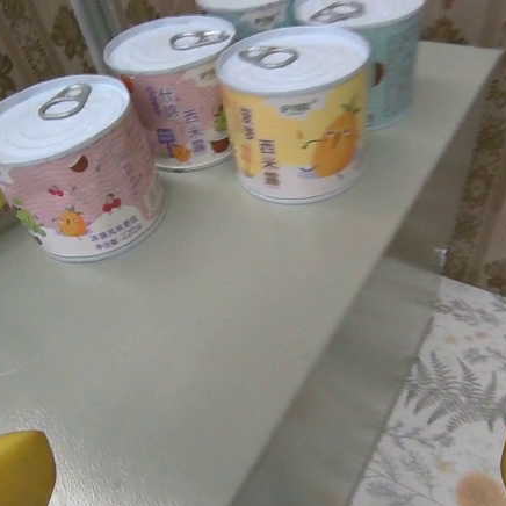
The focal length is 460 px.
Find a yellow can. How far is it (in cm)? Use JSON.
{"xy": [298, 110], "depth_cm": 20.3}
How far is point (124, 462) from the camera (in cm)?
15.8
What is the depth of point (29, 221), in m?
0.217
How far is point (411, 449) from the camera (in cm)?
49.1
